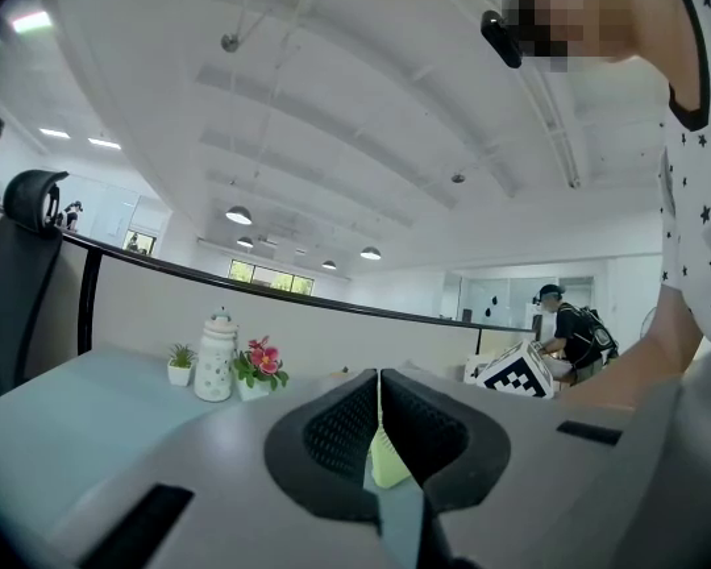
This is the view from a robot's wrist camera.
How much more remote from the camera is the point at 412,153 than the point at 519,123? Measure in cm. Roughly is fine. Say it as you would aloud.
one hundred thirty-one centimetres
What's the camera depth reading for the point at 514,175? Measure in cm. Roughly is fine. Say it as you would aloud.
two hundred forty-six centimetres
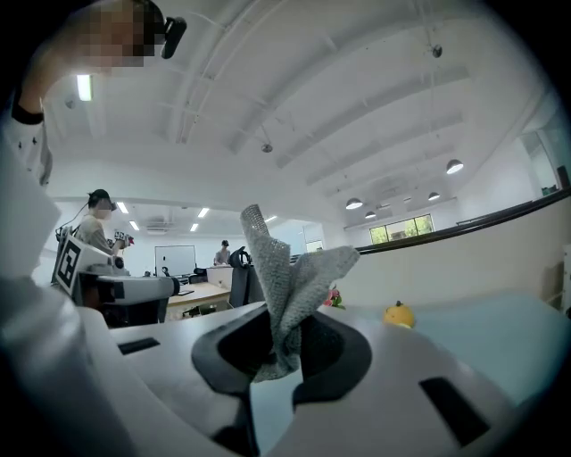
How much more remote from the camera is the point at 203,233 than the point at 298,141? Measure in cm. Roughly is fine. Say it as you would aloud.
two hundred ninety-four centimetres
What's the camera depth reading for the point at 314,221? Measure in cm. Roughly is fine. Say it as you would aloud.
four hundred seventy-two centimetres
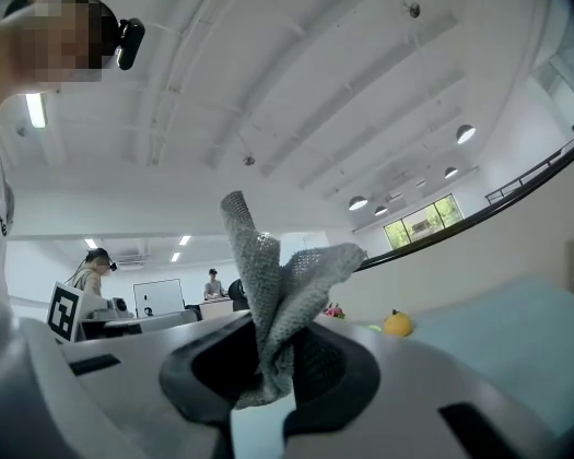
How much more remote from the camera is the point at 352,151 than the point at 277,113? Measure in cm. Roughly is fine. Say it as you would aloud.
one hundred twenty-six centimetres
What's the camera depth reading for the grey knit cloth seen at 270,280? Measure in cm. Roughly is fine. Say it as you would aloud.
nine centimetres
